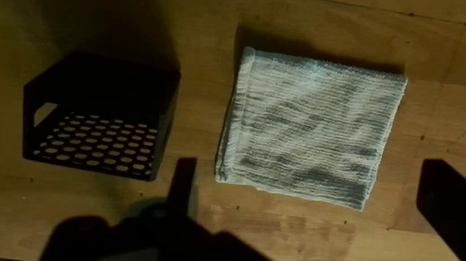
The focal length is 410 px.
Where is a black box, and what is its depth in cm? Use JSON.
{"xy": [101, 133], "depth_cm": 47.3}
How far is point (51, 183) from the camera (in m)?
0.581
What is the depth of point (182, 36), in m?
0.499
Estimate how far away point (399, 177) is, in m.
0.581
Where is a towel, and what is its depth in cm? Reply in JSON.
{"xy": [311, 111], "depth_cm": 52.8}
